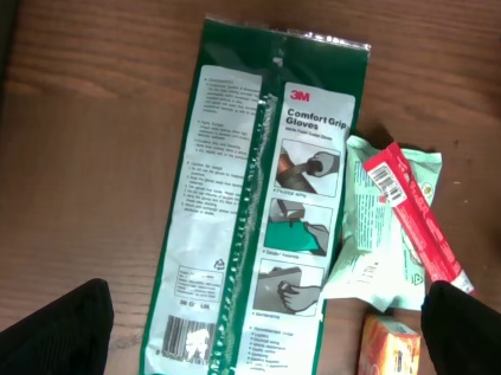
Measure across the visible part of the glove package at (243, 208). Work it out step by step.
Real size ≈ 13.2 cm
Endpoints: (172, 197), (338, 224)
Apparent size = √((338 - 172)² + (224 - 197)²) = 168 px
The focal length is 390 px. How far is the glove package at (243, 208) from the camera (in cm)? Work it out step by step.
Depth = focal length × real size / apparent size = 390 × 13.2 / 168 = 30.6 cm
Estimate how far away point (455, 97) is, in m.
0.337
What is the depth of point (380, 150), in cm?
30.4
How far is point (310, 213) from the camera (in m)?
0.304
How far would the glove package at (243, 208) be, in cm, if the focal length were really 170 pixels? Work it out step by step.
Depth = focal length × real size / apparent size = 170 × 13.2 / 168 = 13.4 cm
